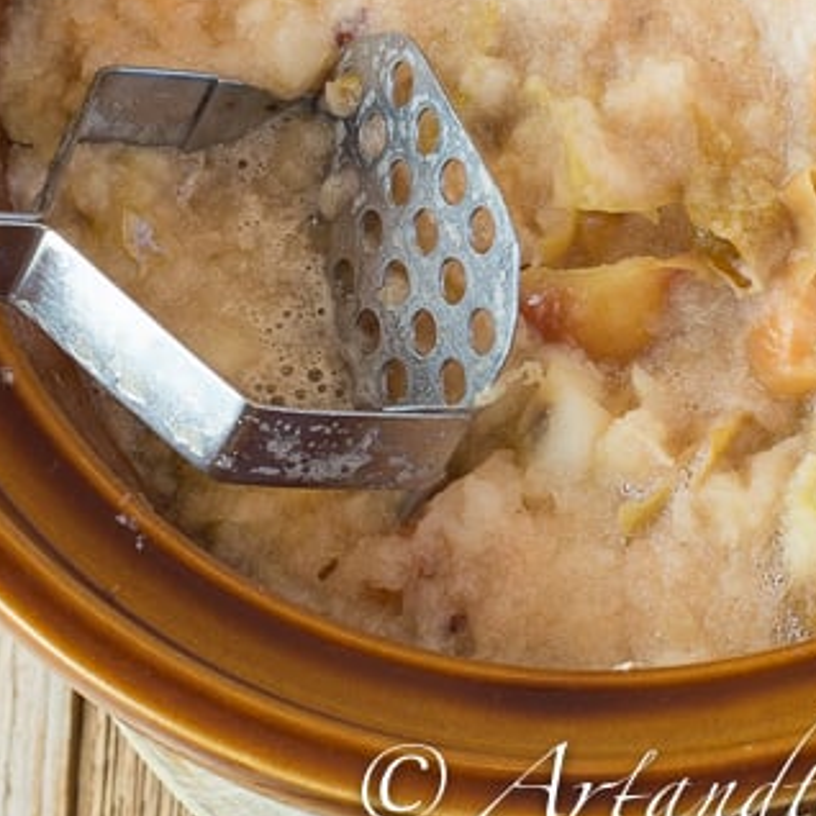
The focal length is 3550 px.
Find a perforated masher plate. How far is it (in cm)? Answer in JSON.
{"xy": [414, 237], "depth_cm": 66.4}
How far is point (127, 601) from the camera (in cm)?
58.5
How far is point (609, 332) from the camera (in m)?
0.658
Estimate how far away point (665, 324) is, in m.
0.665
